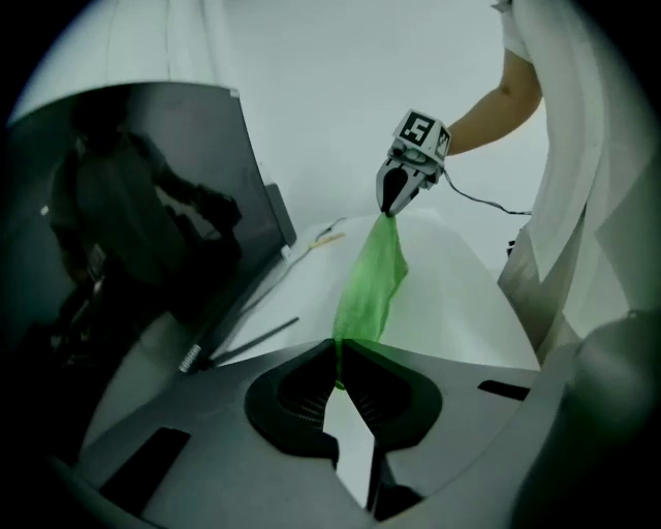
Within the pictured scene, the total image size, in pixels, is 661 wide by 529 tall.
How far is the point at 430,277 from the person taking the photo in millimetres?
303

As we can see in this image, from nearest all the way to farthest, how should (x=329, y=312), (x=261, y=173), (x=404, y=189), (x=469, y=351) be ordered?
(x=469, y=351), (x=404, y=189), (x=329, y=312), (x=261, y=173)

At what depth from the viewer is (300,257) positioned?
1.743 ft

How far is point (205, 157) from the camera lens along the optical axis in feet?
0.57

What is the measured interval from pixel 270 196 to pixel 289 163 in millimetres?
292

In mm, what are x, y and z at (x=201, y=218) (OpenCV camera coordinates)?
(-198, -67, 187)

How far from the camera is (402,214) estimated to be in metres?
0.62

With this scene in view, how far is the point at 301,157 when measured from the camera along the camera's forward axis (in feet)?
2.04

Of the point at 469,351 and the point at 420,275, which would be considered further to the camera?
the point at 420,275

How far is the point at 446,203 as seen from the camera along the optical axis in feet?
1.98

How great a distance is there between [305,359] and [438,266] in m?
0.36

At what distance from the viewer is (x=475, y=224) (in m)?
0.62

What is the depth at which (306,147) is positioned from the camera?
1.944 feet

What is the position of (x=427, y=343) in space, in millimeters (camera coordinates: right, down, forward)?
(139, 121, 200)

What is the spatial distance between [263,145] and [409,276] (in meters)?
0.82

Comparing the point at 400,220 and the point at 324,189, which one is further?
the point at 324,189

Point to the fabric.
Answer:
(375,279)

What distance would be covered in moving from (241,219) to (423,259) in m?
0.41
